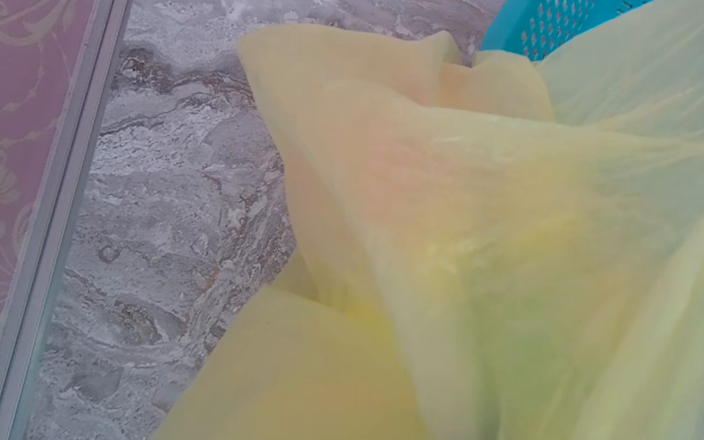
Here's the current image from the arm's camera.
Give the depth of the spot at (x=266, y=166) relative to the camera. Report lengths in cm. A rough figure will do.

38 cm

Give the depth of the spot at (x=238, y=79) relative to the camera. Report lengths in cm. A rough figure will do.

40 cm

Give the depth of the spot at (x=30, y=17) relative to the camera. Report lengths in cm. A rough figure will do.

45 cm

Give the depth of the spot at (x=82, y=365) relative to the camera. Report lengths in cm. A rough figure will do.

38 cm

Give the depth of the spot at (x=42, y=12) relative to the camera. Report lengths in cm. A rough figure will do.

46 cm

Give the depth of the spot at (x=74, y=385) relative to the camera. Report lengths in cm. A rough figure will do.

38 cm

